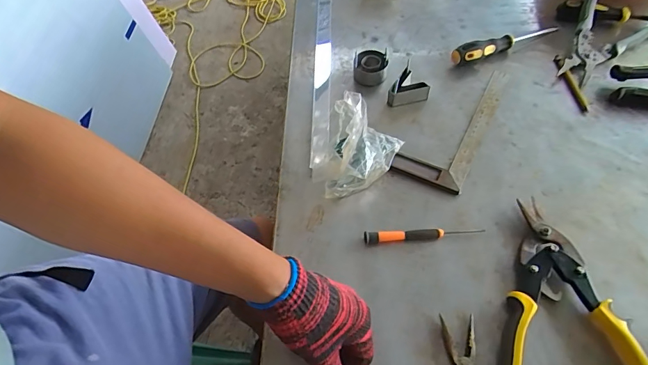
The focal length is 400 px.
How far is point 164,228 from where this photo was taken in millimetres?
314

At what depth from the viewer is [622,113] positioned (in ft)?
1.95

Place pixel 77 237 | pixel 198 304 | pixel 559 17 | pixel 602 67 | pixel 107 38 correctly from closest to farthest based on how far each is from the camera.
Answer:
pixel 77 237 < pixel 198 304 < pixel 602 67 < pixel 559 17 < pixel 107 38

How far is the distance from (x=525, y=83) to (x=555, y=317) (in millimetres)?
368

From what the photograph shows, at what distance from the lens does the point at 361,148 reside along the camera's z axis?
0.50 meters

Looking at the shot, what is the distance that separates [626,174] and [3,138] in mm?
667

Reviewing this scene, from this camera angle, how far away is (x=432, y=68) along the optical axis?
2.173 ft

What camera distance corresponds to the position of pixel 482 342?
431 millimetres

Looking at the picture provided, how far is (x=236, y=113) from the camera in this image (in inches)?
65.13

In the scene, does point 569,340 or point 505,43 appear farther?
point 505,43

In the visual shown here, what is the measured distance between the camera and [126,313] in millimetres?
456

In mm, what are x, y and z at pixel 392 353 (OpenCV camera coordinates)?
(73, 182, 429)

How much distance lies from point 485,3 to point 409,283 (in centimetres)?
56.6

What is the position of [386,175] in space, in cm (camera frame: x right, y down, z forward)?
(8.5, -0.9, 54.8)

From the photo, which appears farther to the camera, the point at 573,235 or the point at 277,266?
the point at 573,235

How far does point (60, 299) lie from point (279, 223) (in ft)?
0.82

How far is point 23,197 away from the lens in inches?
11.22

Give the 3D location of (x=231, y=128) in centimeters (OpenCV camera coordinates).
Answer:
(-36.7, -21.3, 159.2)

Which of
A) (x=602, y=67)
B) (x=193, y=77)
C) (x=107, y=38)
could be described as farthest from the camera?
(x=193, y=77)

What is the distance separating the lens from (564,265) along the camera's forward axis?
452 mm

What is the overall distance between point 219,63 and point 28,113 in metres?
1.65

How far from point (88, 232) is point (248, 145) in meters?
1.26
